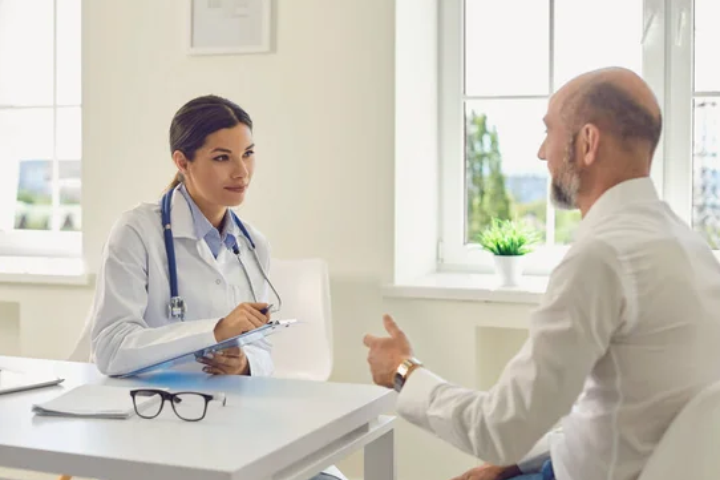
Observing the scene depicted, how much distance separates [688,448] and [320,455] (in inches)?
23.9

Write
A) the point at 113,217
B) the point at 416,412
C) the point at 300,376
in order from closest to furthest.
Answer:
the point at 416,412 → the point at 300,376 → the point at 113,217

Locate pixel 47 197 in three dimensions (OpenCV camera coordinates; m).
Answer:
(-1.28, -0.17, 4.29)

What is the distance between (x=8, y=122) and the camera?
432 centimetres

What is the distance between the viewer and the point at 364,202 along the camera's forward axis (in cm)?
350

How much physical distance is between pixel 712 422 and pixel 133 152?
266cm

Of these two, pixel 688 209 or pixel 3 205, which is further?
pixel 3 205

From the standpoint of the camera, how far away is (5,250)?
4320mm

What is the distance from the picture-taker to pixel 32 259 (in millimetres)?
4189

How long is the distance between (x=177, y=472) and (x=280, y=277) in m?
1.85

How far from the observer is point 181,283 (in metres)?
2.42

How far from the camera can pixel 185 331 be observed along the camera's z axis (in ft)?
7.15

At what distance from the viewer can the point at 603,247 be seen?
63.4 inches

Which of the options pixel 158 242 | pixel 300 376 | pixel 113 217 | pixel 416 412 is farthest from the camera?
pixel 113 217

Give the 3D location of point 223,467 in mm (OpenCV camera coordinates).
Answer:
(-194, 324, 1503)

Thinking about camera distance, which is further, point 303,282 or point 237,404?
point 303,282

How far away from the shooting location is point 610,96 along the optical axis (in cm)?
172

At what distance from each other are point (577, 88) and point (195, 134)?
1104 millimetres

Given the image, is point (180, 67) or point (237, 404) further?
point (180, 67)

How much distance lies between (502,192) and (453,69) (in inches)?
18.7

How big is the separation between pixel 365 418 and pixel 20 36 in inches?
117

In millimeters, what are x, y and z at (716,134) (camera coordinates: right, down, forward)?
(1197, -352, 3541)

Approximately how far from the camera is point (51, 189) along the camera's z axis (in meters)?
4.28
